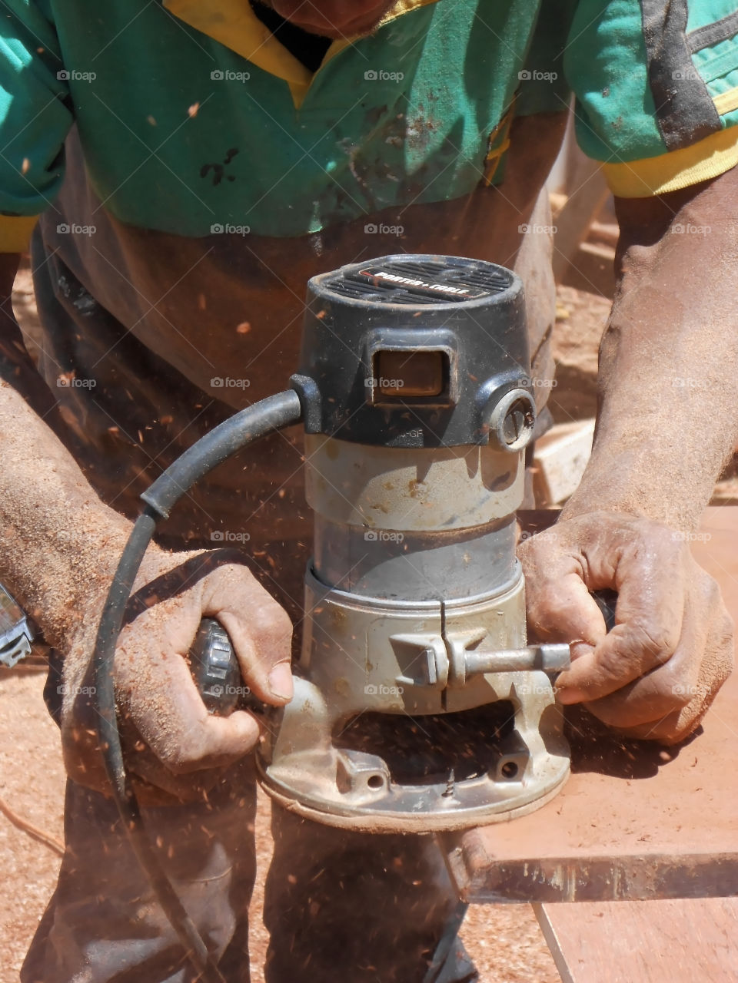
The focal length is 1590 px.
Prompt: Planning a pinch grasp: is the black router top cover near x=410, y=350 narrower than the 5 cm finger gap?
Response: no

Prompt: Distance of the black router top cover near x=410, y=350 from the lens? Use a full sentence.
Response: The z-distance from the camera to the black router top cover near x=410, y=350 is 72.1 cm.

